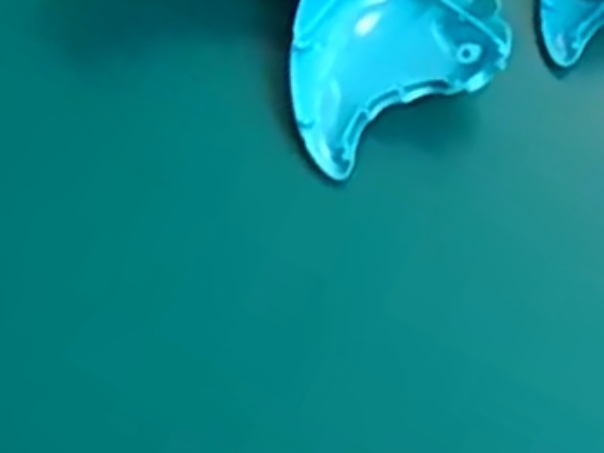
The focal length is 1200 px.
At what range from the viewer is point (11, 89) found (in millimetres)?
344

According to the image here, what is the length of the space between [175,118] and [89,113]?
2.8 cm

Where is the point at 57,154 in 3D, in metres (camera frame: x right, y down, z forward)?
(-0.067, -0.020, 0.338)

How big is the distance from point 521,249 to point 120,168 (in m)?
0.111

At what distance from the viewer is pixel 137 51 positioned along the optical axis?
0.325 metres

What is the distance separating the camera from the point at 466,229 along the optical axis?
0.306m

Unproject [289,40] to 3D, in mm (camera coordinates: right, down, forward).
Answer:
(-3, -47, 302)

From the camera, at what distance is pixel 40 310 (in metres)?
0.335

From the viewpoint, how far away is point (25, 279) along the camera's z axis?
13.33 inches

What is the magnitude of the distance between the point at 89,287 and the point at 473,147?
111 mm

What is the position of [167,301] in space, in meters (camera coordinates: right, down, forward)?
(-0.035, 0.019, 0.324)

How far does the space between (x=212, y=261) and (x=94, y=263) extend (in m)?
0.036

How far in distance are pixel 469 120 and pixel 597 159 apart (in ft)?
0.114

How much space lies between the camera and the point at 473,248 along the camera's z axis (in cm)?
30.6

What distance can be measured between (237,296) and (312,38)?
0.228 feet

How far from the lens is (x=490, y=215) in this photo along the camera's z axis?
305mm

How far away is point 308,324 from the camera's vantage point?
0.311 meters

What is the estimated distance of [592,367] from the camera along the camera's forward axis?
29.9cm
